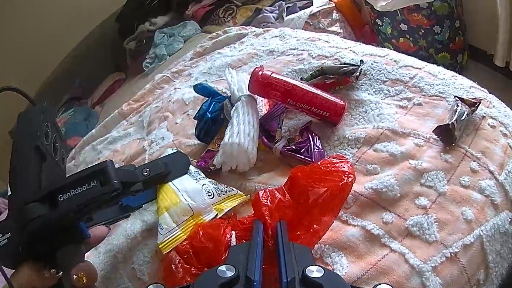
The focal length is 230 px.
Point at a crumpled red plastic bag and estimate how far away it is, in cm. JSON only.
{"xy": [308, 194], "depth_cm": 12.2}
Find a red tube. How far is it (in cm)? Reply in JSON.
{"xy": [297, 98], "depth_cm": 19.5}
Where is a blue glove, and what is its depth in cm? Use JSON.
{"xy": [208, 109], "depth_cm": 22.1}
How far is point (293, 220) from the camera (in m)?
0.125
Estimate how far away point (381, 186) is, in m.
0.149
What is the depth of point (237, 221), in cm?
13.3
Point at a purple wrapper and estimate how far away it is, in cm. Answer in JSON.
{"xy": [293, 143], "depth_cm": 20.0}
